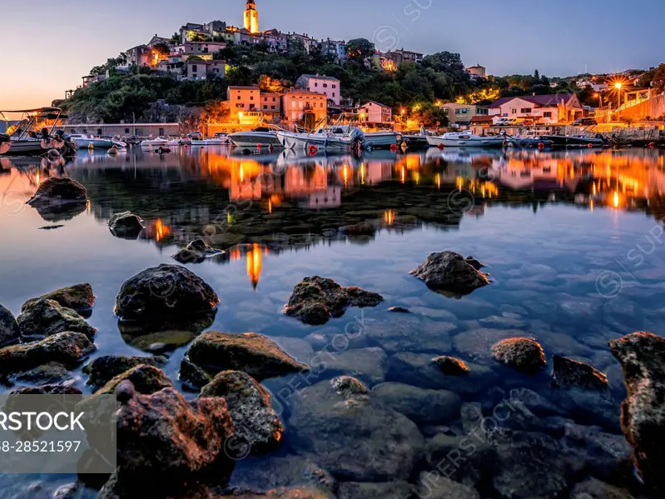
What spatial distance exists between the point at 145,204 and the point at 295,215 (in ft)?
21.9

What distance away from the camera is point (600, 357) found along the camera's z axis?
227 inches

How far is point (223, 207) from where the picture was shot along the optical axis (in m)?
17.4

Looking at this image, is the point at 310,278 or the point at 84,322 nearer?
the point at 84,322

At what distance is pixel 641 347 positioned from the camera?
420 centimetres

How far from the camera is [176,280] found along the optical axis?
698 centimetres

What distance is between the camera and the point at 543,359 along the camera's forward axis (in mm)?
5580

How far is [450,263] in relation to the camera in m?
8.35

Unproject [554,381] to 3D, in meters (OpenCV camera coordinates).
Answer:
(2.22, 1.33, 5.16)

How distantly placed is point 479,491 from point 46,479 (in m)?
3.23

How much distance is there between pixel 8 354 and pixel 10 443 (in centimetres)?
164

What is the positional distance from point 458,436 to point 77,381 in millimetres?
3777

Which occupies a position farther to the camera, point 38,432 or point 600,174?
point 600,174

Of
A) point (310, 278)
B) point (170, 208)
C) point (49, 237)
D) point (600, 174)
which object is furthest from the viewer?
point (600, 174)

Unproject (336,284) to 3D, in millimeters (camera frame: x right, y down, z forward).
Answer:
(54, 532, 7569)

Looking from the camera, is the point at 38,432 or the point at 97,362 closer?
the point at 38,432

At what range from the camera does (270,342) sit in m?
5.83

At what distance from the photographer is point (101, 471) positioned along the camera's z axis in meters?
3.59

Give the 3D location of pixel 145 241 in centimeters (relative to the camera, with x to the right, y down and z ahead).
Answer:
(-459, -20, 1182)

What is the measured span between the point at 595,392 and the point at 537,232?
859 cm

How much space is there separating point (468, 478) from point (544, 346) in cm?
273

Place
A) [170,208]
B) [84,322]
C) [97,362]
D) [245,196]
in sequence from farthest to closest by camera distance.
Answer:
[245,196], [170,208], [84,322], [97,362]

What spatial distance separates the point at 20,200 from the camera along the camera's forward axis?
2013 centimetres
